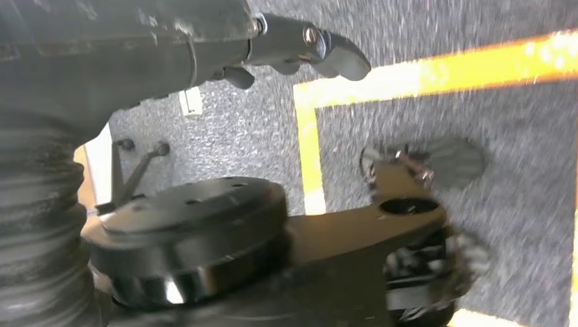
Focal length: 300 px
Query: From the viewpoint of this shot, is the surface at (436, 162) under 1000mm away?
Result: Yes.
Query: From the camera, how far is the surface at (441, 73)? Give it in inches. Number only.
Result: 21.6
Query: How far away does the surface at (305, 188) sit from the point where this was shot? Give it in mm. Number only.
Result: 836
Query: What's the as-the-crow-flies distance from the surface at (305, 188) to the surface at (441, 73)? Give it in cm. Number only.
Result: 44.3
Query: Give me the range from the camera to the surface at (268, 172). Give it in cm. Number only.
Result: 92.0
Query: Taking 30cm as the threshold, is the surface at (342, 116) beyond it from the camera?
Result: Yes.
